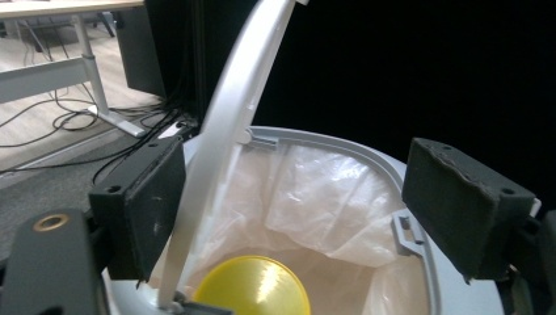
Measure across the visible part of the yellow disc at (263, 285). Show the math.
True size ≈ 6.3 cm
Edges: (199, 285), (302, 285)
Apparent size = 302 − 199 = 103 px
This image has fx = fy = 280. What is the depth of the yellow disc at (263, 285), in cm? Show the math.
Distance from the camera = focal length × true size ÷ apparent size = 280 × 6.3 ÷ 103 = 17.1 cm
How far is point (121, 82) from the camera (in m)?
2.203
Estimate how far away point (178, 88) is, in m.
1.610
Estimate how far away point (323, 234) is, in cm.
24.6
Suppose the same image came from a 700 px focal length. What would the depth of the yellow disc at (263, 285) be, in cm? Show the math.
Distance from the camera = focal length × true size ÷ apparent size = 700 × 6.3 ÷ 103 = 42.8 cm
